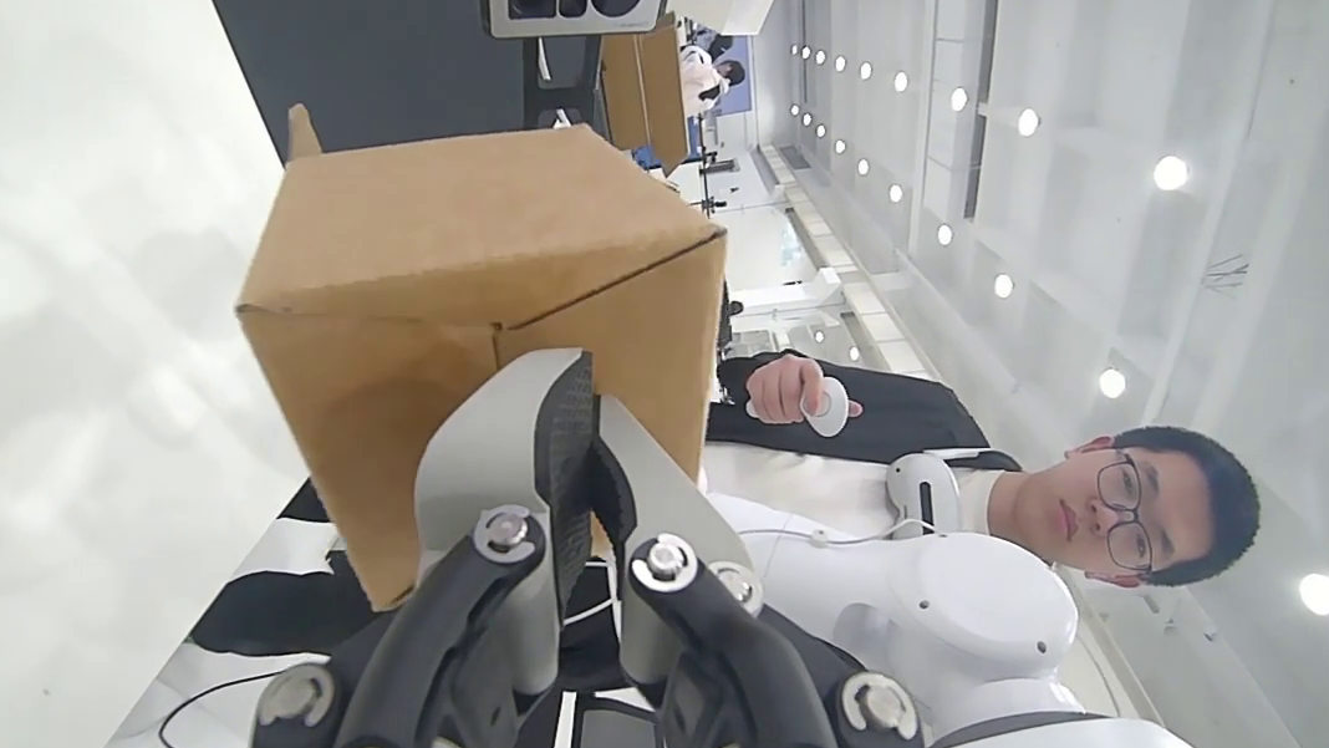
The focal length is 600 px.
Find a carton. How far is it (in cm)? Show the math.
Pixel: (458, 239)
Edges: (271, 389), (696, 212)
Apparent size = √((696 - 271)² + (389 - 212)²) = 460 px
Physical size ≈ 8.7 cm
Distance from the camera = focal length × physical size / apparent size = 600 × 8.7 / 460 = 11.3 cm
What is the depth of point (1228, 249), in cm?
347.9
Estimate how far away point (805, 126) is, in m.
7.389
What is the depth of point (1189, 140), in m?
3.627
